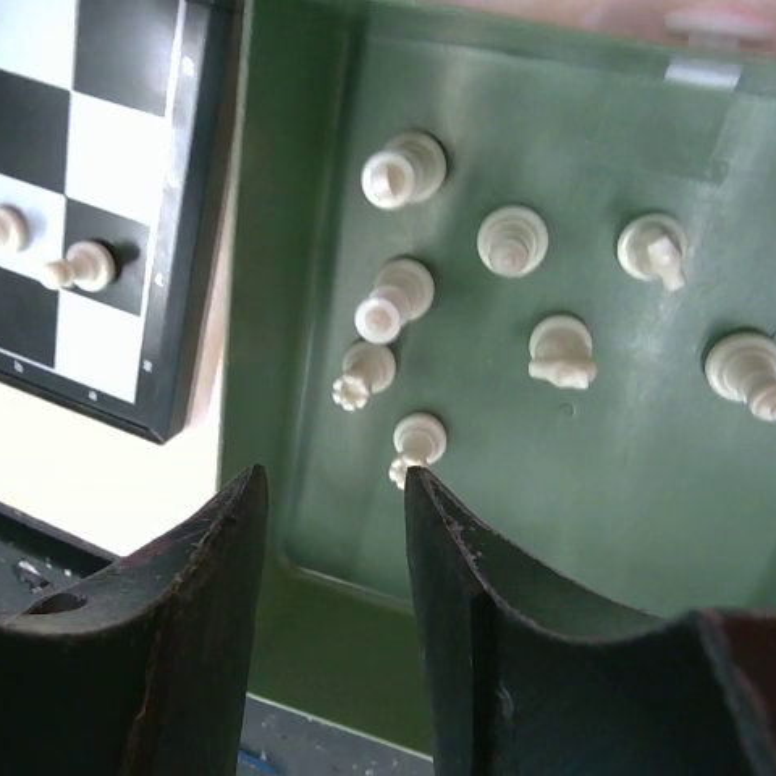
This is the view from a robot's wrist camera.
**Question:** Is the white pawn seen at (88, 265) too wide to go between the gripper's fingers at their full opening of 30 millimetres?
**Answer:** No.

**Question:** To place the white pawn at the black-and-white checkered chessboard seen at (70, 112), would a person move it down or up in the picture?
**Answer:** up

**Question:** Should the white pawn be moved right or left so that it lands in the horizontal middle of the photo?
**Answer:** right

